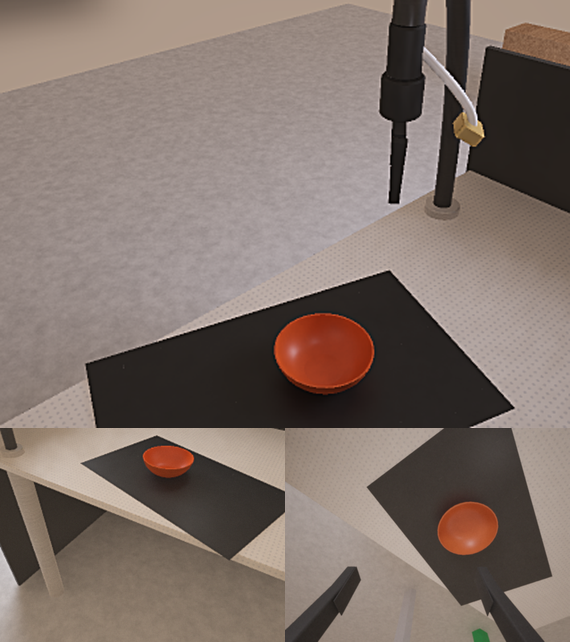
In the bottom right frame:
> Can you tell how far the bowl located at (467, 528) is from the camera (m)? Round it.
0.48 metres.
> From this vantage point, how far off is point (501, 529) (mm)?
482 millimetres.
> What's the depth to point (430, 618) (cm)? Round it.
236 centimetres.
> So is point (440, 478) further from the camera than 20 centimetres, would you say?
Yep.
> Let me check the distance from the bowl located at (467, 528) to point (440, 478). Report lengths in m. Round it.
0.19 metres.
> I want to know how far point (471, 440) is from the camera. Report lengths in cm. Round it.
36 centimetres.
